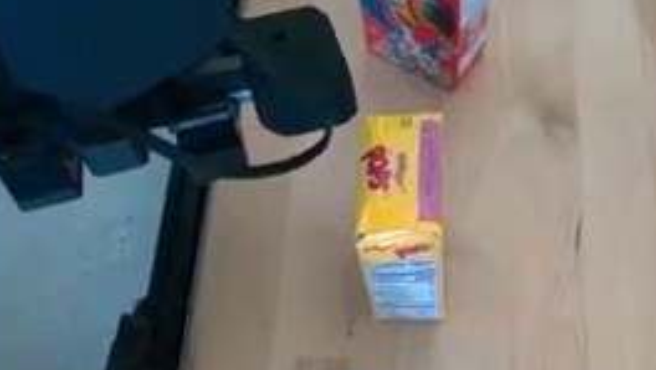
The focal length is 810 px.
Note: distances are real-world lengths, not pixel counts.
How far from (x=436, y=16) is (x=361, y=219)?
0.177 metres

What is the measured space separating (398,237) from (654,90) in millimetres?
266

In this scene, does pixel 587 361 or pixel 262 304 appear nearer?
pixel 587 361

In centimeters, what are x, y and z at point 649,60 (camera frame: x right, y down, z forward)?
(22.5, -8.9, 55.0)

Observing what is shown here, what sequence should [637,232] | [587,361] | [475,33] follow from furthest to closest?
[475,33], [637,232], [587,361]

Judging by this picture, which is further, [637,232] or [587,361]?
[637,232]

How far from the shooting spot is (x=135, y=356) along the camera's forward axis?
0.460 metres

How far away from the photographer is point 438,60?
21.14 inches

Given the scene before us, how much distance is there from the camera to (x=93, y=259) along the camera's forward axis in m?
1.493

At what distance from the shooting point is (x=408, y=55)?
0.554 metres

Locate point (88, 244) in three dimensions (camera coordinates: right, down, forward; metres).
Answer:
(-0.405, 0.109, 1.508)

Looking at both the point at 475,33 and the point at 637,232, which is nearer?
the point at 637,232

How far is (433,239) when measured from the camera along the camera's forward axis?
37.6 cm

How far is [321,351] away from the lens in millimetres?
480

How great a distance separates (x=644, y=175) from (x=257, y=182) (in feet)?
0.827

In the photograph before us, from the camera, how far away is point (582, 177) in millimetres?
512

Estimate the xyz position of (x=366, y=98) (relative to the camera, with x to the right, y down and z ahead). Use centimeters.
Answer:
(2.8, -5.8, 56.4)

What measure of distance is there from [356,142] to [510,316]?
0.157 metres

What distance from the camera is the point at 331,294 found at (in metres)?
0.497

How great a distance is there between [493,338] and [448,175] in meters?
0.116

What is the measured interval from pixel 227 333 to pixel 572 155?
24.7cm

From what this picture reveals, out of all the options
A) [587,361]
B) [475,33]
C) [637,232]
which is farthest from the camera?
[475,33]

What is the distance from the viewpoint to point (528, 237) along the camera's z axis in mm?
497
